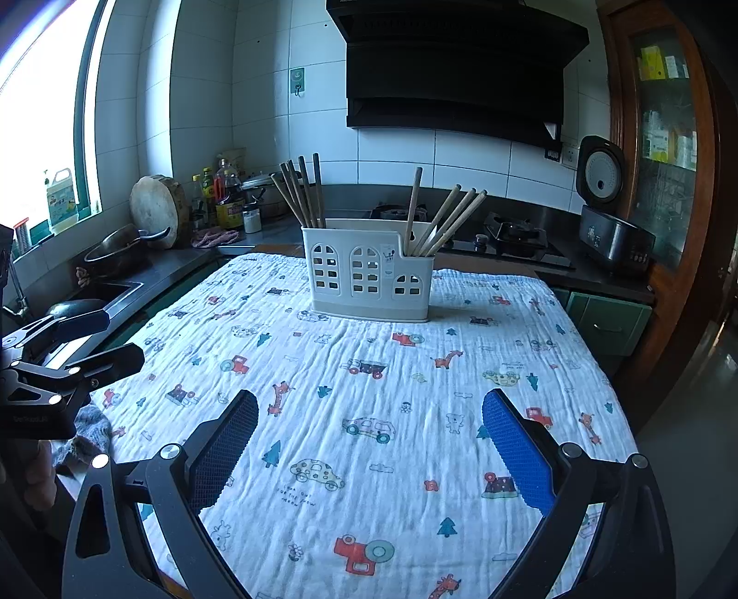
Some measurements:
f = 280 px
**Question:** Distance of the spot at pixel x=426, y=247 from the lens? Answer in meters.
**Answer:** 0.379 m

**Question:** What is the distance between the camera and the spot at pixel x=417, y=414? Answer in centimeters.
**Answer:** 28.6 cm

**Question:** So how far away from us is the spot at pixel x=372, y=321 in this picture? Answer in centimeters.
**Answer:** 44.2 cm

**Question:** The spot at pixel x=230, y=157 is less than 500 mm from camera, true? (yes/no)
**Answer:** No

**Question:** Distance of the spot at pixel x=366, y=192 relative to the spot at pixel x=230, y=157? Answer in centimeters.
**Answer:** 68.8 cm

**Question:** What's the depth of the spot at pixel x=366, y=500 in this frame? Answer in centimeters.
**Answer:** 20.4 cm

